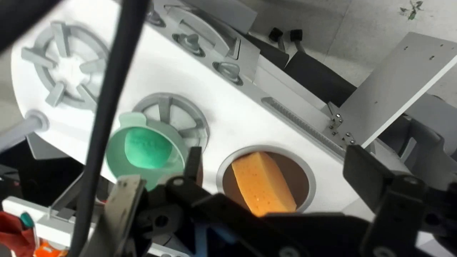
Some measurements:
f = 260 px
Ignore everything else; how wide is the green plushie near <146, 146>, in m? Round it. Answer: 0.06 meters
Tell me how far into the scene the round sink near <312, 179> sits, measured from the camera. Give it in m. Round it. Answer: 0.42 meters
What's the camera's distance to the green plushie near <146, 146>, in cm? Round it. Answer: 34 centimeters
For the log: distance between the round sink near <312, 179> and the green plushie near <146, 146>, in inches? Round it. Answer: 10 inches
